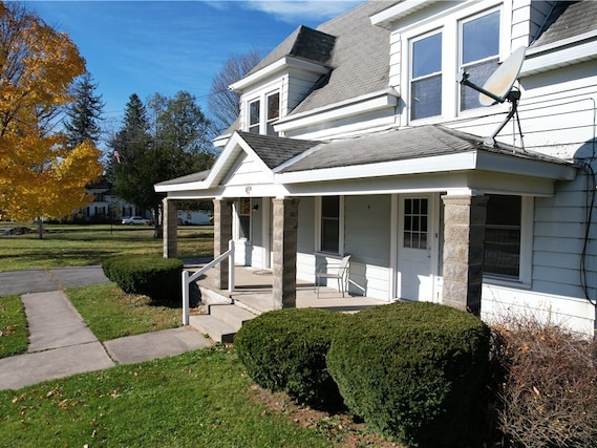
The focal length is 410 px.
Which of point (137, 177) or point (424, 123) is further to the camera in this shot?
point (137, 177)

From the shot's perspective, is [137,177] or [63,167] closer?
[63,167]

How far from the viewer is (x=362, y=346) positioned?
3.68 meters

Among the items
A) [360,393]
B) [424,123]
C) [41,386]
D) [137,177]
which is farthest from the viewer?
[137,177]

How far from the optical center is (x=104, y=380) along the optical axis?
221 inches

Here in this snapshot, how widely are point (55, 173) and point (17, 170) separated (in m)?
1.50

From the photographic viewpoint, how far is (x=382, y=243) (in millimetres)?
8234

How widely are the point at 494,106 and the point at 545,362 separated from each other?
4074 mm

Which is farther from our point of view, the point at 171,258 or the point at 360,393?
the point at 171,258

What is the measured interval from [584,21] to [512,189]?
9.24 ft

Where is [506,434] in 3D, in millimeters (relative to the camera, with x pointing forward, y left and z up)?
(3720, -1904, -1930)

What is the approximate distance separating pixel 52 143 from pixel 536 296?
53.7ft

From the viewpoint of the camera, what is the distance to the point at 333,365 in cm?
407

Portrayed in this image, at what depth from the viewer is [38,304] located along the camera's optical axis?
32.6ft

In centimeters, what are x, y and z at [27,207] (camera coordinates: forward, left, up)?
(1565, 1006, 63)

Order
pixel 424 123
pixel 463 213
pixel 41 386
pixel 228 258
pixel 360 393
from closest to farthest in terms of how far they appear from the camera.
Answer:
pixel 360 393
pixel 463 213
pixel 41 386
pixel 424 123
pixel 228 258

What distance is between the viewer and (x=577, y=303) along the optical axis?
550 centimetres

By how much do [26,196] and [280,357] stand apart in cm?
1466

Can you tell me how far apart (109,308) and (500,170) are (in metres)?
8.57

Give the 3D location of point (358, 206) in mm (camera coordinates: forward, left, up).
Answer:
(8786, -1284, 383)

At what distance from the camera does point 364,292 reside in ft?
28.2

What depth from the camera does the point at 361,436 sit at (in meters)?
4.10

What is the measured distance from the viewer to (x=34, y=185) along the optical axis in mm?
15047
